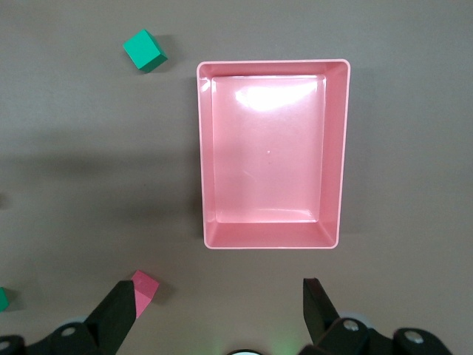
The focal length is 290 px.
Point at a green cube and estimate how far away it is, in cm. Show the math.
Location: (142, 47)
Edges: (132, 60), (157, 43)
Apparent size = √((157 − 132)² + (60 − 43)²) = 30 px
Physical size ≈ 5.2 cm
Depth = focal length × physical size / apparent size = 290 × 5.2 / 30 = 50.3 cm
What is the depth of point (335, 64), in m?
0.459
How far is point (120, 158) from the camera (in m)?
0.590
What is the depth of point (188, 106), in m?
0.561
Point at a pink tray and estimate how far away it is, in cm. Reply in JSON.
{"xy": [273, 116], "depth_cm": 55.9}
